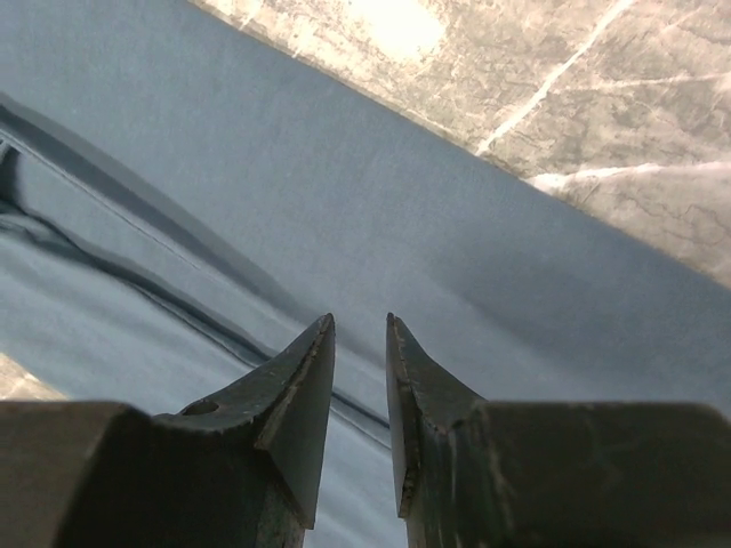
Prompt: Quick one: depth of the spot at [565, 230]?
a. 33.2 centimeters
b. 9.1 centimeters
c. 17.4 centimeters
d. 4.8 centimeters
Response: c. 17.4 centimeters

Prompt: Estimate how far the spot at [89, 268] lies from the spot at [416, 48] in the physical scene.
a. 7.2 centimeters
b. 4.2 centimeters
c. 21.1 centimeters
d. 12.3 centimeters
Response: c. 21.1 centimeters

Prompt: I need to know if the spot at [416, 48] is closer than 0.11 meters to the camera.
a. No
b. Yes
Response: a. No

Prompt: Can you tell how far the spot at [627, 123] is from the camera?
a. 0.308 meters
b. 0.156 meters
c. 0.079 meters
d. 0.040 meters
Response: b. 0.156 meters

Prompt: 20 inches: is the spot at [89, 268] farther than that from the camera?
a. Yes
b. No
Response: b. No

